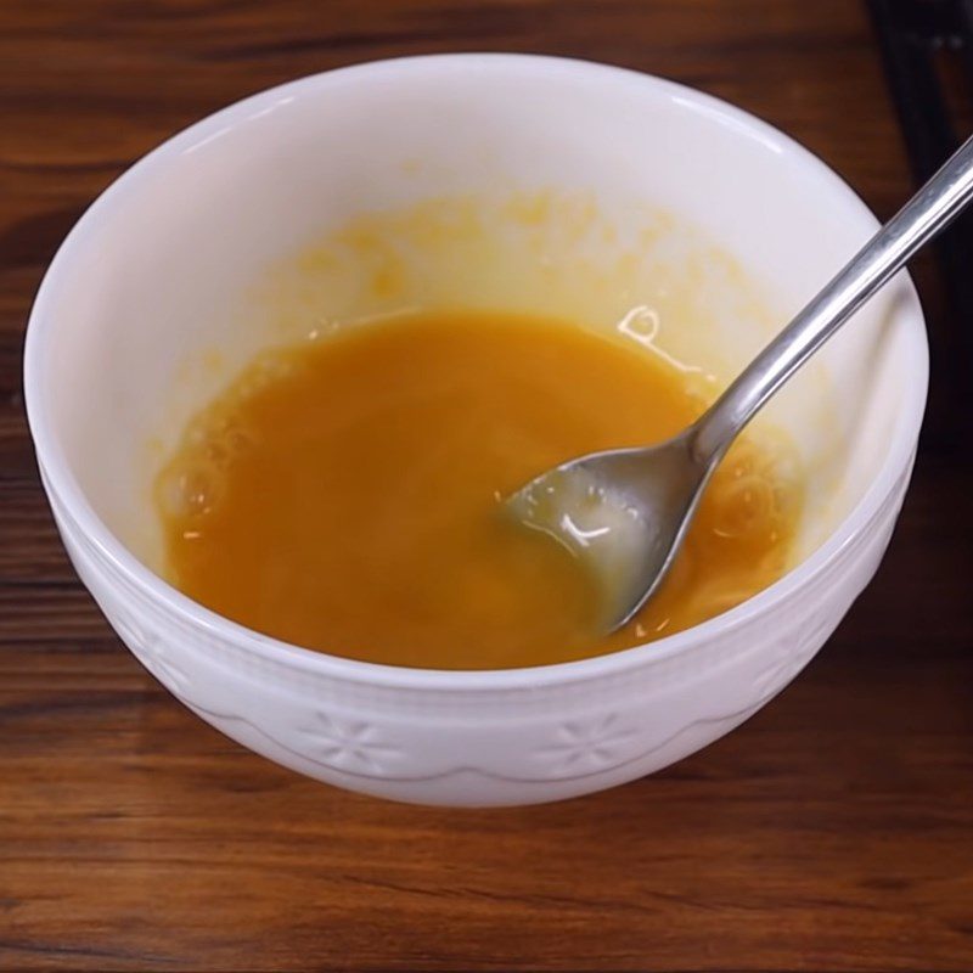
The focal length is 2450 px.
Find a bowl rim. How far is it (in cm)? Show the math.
Location: (462, 679)
Endpoints: (24, 393), (924, 381)
Apparent span = sqrt((924 - 24)^2 + (393 - 381)^2) = 900 px
Actual span ≈ 12.8 cm
Distance from the camera = focal length * actual span / apparent span = 2450 * 12.8 / 900 = 34.8 cm
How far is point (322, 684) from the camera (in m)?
0.324
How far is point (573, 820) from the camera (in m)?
0.370
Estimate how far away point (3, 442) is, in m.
0.427
